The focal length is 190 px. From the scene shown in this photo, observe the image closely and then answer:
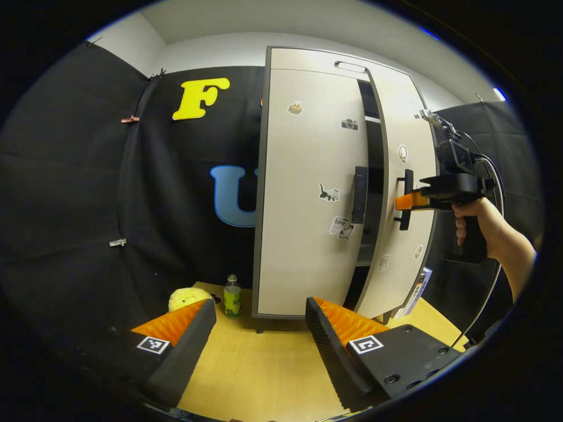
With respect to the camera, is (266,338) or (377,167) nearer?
(377,167)

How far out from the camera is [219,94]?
72.6 cm

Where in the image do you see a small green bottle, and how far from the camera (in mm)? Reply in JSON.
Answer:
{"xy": [232, 292], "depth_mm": 575}

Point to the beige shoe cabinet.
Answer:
[296,58]

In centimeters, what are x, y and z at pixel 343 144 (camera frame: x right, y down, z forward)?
(15.3, -18.1, 41.2)

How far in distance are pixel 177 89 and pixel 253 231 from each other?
3.130ft

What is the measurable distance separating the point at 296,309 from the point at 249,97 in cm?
100.1

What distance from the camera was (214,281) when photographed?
0.869 metres

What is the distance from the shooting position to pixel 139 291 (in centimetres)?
72.5

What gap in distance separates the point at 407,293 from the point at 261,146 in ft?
2.193

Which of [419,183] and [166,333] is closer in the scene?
[166,333]

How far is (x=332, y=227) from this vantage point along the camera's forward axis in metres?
0.438

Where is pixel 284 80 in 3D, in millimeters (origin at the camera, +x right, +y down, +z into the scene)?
(20, -400, 390)

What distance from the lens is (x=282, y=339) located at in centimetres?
49.3

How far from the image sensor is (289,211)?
43.3 cm

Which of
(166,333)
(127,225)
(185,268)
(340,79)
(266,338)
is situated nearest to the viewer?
(166,333)

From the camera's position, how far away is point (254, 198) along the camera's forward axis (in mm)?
799

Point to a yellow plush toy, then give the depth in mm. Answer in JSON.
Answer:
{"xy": [185, 298], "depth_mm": 534}

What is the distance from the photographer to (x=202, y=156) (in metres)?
0.763

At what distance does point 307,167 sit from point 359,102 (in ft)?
0.893

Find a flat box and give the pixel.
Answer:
(416,292)
